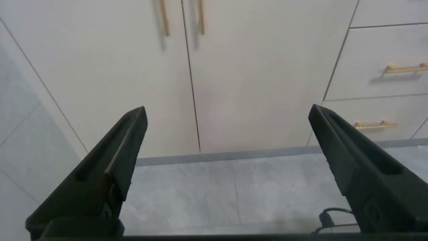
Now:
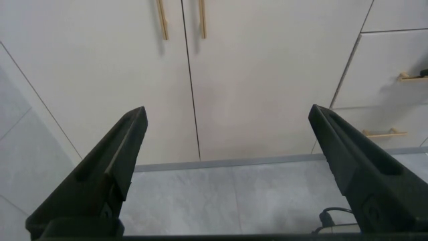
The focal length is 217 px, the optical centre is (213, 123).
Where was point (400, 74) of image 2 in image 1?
[388, 66]
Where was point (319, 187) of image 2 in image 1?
[316, 179]
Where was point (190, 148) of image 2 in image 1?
[190, 141]
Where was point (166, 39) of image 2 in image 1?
[167, 35]
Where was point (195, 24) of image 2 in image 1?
[194, 21]
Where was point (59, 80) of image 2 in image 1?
[67, 75]
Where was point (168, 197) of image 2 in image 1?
[169, 189]
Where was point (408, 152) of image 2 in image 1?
[401, 145]
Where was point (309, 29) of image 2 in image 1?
[300, 24]
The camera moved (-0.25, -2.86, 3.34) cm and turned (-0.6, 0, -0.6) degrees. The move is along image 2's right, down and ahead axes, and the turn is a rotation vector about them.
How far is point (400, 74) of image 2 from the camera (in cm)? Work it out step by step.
In image 1: (388, 66)
Lens distortion: too large to triangulate
Estimated depth: about 57.7 cm
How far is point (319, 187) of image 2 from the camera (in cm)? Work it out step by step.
In image 1: (316, 179)
Lens distortion: small
Without the rotation = (316, 179) rotated by (0.6, 0, 0.6) degrees = (315, 178)
Disparity in y = 178 - 187 = -9 px, too small to triangulate
Estimated depth: about 79.1 cm
